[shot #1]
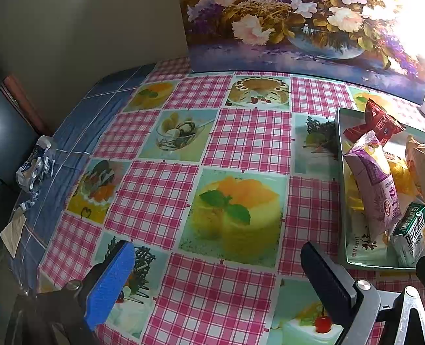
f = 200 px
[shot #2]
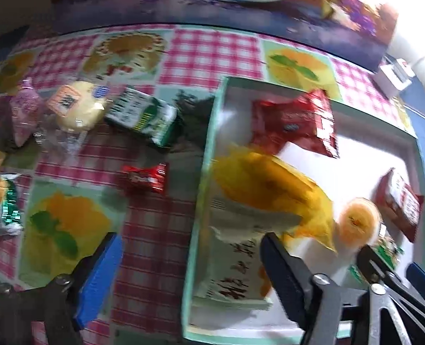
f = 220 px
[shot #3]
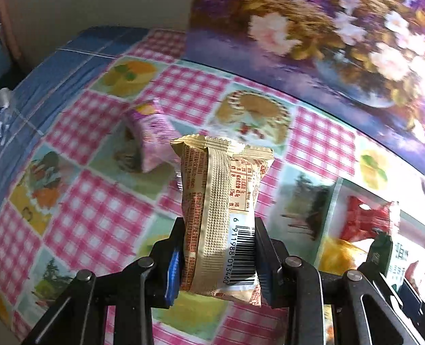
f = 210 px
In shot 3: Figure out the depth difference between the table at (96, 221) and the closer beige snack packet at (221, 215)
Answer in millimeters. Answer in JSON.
{"result_mm": 125}
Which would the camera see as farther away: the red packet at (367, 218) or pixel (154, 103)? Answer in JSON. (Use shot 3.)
{"result": "pixel (154, 103)"}
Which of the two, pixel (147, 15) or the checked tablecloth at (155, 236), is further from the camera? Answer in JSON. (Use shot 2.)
{"result": "pixel (147, 15)"}
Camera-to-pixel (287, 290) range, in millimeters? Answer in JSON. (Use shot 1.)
{"result_mm": 171}
